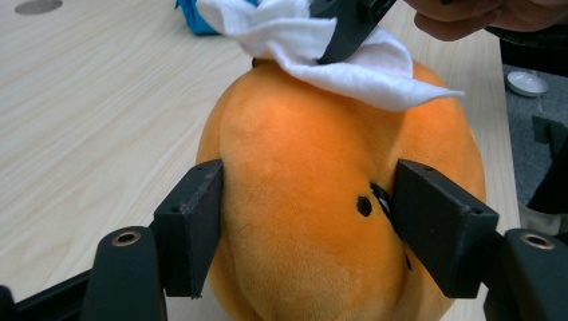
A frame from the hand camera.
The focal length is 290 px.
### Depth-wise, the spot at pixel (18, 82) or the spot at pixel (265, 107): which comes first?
The spot at pixel (265, 107)

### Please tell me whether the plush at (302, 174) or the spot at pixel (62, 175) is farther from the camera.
The spot at pixel (62, 175)

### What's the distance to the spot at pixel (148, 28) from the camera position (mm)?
318 millimetres

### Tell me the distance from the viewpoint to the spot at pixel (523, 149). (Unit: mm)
1090 millimetres

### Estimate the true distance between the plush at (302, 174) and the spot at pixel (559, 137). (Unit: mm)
1494 millimetres

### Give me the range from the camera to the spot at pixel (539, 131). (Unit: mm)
1149 millimetres

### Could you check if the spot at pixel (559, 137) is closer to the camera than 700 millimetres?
No

